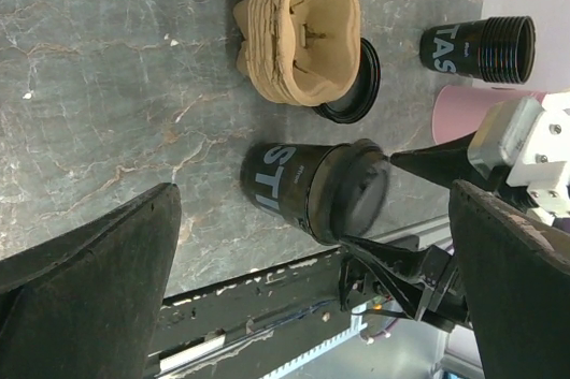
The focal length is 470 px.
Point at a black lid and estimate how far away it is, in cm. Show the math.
Location: (338, 114)
Endpoints: (333, 120), (377, 57)
Apparent size = √((377 − 333)² + (120 − 57)²) = 77 px
Real size ≈ 8.7 cm
Depth = focal length × real size / apparent size = 470 × 8.7 / 77 = 53.1 cm
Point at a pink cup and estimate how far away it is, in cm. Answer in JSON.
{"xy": [464, 103], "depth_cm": 71.0}
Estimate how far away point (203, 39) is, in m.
0.380
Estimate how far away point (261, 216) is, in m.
0.461
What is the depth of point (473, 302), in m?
0.124
